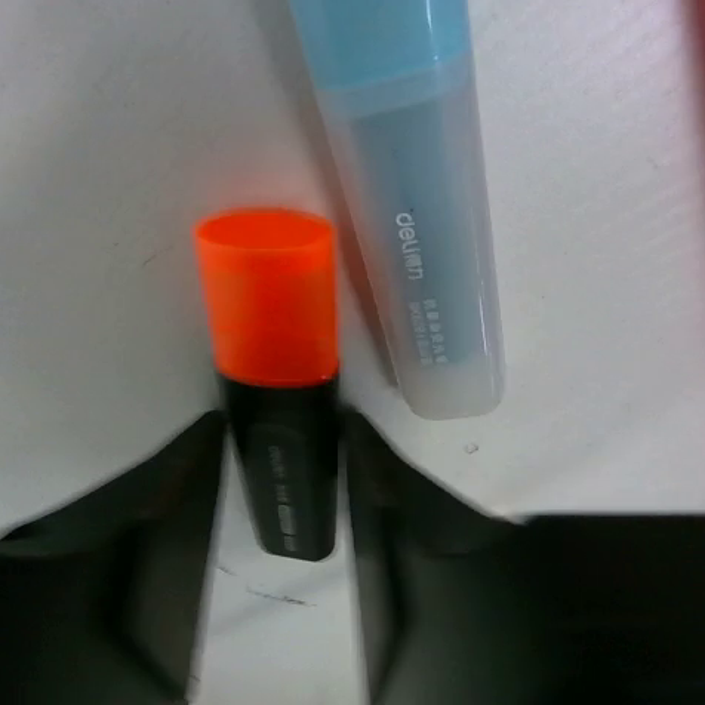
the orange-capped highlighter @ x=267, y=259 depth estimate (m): 0.099
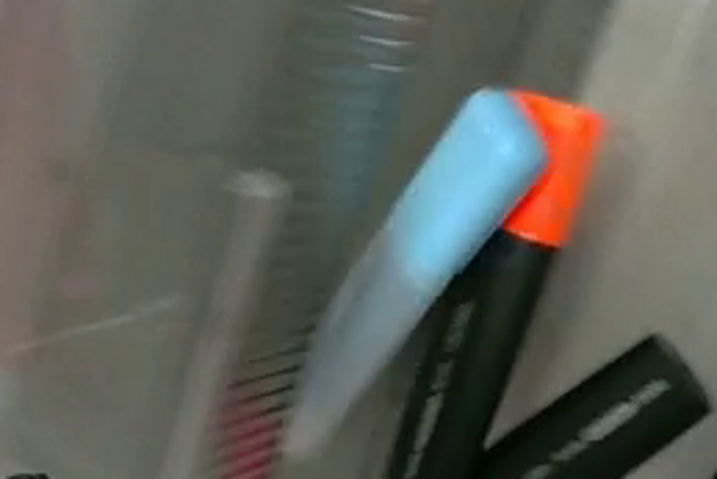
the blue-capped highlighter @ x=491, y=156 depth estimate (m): 0.241
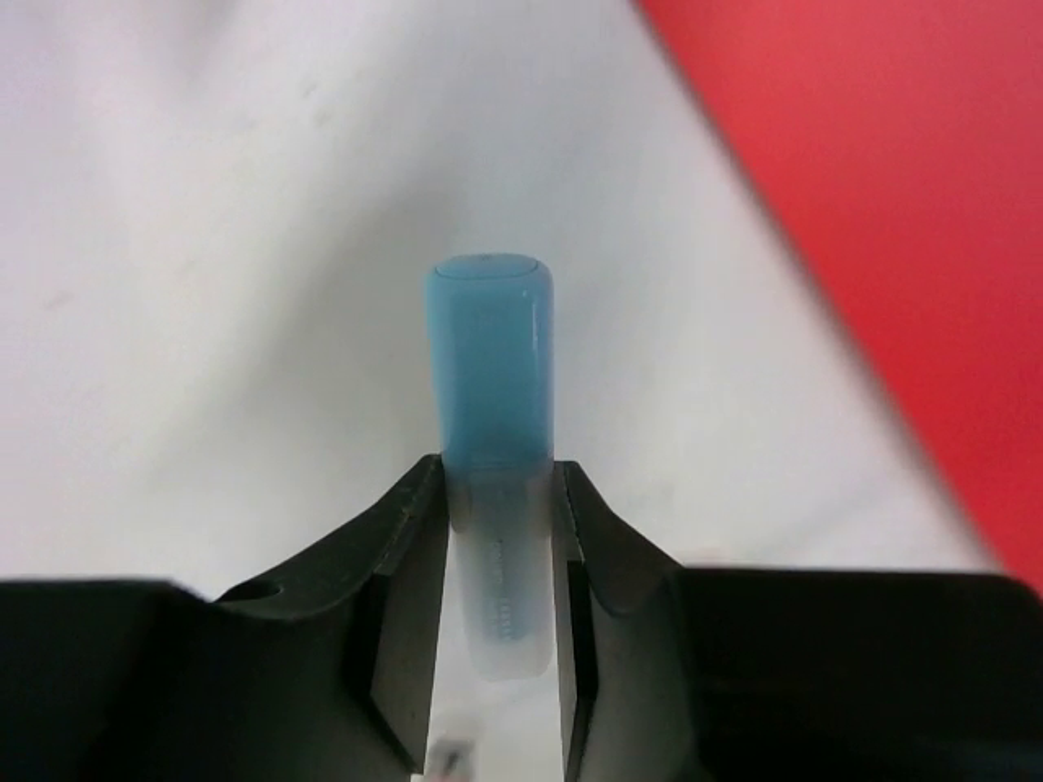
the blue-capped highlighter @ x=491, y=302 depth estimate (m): 0.117
